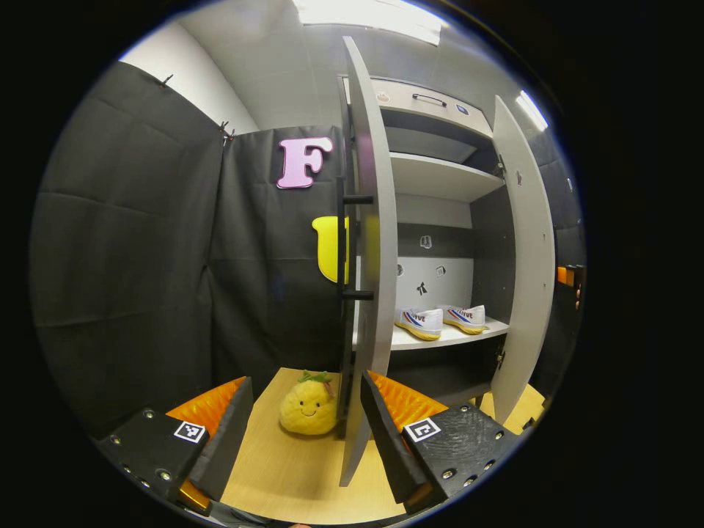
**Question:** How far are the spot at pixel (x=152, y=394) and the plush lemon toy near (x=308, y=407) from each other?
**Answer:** 90.4 centimetres

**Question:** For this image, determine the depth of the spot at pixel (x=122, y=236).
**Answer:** 62.9 centimetres

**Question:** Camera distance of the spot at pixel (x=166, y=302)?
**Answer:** 89.1 centimetres

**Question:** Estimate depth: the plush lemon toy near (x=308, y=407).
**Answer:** 60.2 centimetres

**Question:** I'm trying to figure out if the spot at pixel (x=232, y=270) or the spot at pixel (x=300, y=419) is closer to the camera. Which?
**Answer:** the spot at pixel (x=300, y=419)

